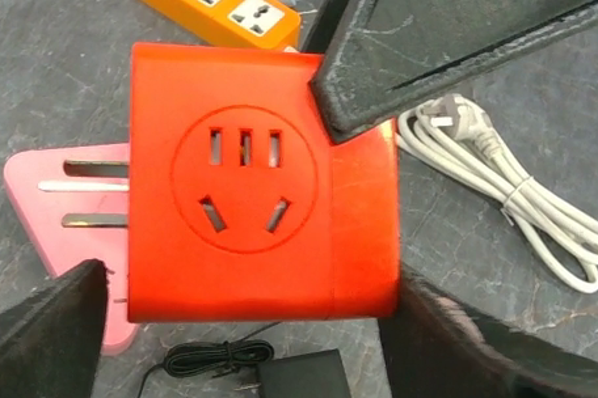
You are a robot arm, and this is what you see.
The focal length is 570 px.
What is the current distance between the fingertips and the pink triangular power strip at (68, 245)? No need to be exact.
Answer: approx 21 cm
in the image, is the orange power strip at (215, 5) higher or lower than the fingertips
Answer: The orange power strip at (215, 5) is higher in the image.
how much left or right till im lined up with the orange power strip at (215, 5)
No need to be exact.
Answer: Approximately 2 cm to the left.
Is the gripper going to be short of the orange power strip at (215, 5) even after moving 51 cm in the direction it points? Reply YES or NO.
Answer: NO
